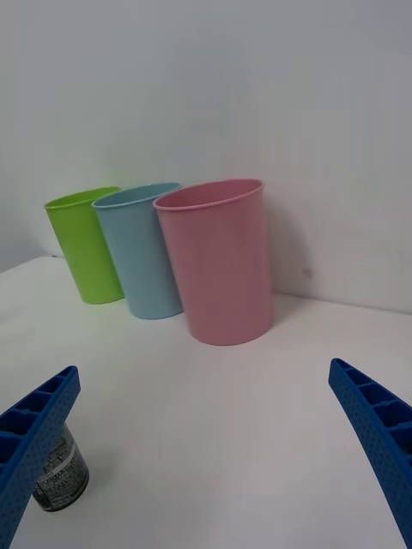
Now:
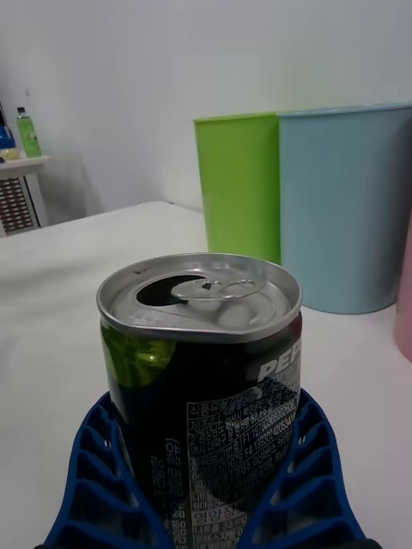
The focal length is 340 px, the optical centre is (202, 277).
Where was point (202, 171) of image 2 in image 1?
[59, 240]
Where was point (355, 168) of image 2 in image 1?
[138, 235]
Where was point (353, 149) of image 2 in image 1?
[133, 226]
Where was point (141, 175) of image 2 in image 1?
[23, 235]
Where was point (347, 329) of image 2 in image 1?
[163, 329]
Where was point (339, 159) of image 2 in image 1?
[128, 231]
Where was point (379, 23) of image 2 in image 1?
[149, 139]
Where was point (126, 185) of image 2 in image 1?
[11, 245]
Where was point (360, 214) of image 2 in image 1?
[150, 259]
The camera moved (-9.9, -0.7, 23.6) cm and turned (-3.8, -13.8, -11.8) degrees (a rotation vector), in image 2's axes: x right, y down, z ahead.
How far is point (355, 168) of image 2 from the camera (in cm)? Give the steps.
In image 1: (138, 235)
Lens distortion: small
With the camera's turn undone = (138, 235) rotated by (3.8, 13.8, 11.8) degrees = (232, 209)
Disparity in x = 232 − 355 = -123 px
Pixels from centre = 232 − 202 = 30 px
Depth = (focal length × move right − pixels from centre × move ahead) / disparity = (340 × (-9.9) − 30 × 23.6) / (-123) = (-3366 − 708) / (-123) = -4074 / (-123) = 33.1 cm
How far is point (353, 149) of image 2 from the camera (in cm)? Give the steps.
In image 1: (133, 226)
Lens distortion: small
With the camera's turn undone = (133, 226) rotated by (3.8, 13.8, 11.8) degrees = (229, 199)
Disparity in x = 229 − 353 = -124 px
Pixels from centre = 229 − 202 = 27 px
Depth = (focal length × move right − pixels from centre × move ahead) / disparity = (340 × (-9.9) − 27 × 23.6) / (-124) = (-3366 − 637.2) / (-124) = -4003.2 / (-124) = 32.3 cm
